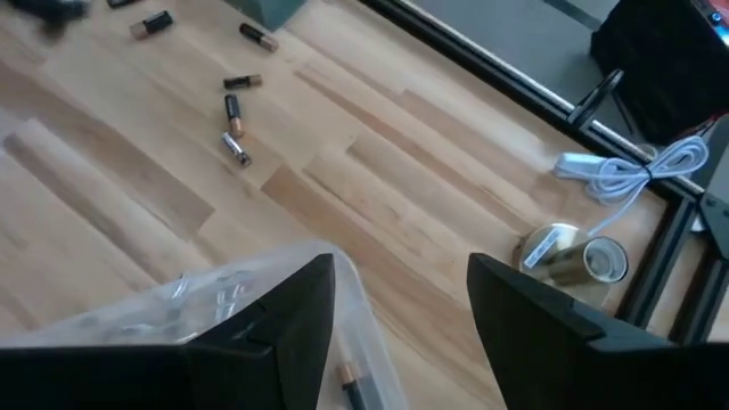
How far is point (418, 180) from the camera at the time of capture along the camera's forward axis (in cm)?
41.4

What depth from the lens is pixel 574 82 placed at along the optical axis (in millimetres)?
1581

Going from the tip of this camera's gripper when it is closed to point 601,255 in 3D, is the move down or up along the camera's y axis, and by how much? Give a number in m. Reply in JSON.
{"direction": "down", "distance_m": 0.025}

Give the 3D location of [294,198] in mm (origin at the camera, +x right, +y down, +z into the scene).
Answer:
(-83, -8, 397)

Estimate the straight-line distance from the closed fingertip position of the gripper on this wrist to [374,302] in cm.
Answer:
27.3

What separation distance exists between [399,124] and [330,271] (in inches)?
14.21

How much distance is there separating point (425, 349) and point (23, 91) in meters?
0.523

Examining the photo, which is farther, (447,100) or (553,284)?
(447,100)

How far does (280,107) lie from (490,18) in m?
1.580

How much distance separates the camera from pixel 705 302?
379 millimetres

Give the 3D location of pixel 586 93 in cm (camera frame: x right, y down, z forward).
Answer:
(91.4, -47.8, 156.1)

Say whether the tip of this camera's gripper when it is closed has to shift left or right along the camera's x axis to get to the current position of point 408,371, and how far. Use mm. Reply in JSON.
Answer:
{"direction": "right", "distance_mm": 25}

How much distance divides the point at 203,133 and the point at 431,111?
26.4 cm

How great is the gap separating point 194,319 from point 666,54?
1686 millimetres

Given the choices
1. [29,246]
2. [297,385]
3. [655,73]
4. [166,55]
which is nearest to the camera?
[297,385]

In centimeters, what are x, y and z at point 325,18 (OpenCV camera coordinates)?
(-6.0, -24.1, 47.2)

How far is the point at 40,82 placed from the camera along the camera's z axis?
41.7 centimetres

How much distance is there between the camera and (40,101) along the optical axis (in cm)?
41.0

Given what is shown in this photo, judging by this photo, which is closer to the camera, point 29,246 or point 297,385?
point 297,385

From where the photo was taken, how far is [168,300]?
355 mm

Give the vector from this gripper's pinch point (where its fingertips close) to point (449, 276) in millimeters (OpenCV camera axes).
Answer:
(70, 55, 276)

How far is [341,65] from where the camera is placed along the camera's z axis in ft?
1.484

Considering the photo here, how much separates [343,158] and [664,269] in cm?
36.4

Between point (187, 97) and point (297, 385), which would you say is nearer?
point (297, 385)

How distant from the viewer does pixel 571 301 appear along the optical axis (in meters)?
0.074

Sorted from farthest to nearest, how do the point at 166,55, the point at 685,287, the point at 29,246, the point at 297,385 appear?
the point at 166,55
the point at 685,287
the point at 29,246
the point at 297,385

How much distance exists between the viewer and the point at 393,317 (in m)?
0.368
